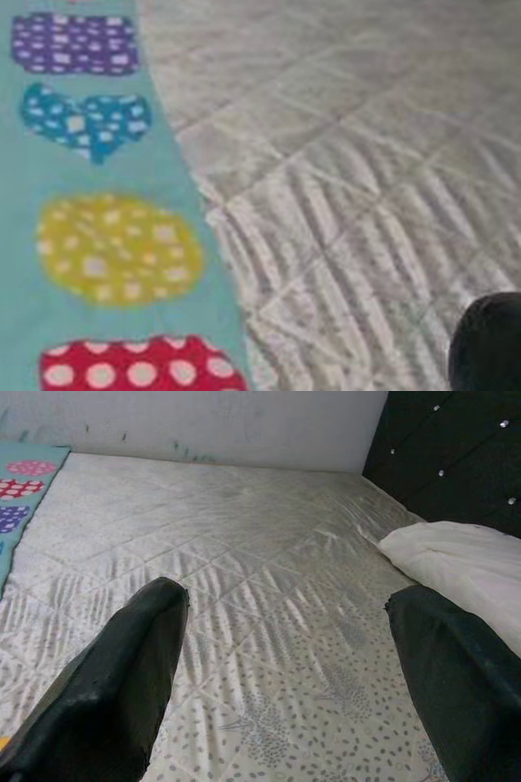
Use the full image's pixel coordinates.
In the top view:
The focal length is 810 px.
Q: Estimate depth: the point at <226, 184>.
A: 72.9 centimetres
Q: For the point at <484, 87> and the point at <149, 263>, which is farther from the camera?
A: the point at <484, 87>
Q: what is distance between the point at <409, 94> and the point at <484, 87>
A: 11.0 centimetres
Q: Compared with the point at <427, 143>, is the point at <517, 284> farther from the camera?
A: nope
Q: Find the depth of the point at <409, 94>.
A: 94.3 centimetres
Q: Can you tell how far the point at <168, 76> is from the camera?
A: 86.8 centimetres
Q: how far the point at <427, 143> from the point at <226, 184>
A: 24.6 centimetres
